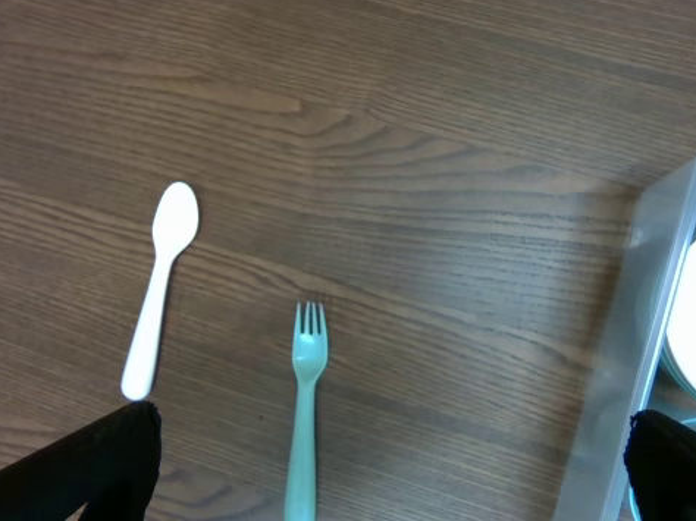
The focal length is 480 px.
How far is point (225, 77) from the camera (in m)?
0.362
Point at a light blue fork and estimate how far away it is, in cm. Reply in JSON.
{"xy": [310, 338], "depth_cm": 33.8}
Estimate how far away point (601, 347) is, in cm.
33.6
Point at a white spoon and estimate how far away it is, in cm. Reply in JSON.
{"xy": [176, 215], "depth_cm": 34.7}
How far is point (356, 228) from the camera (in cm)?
35.0
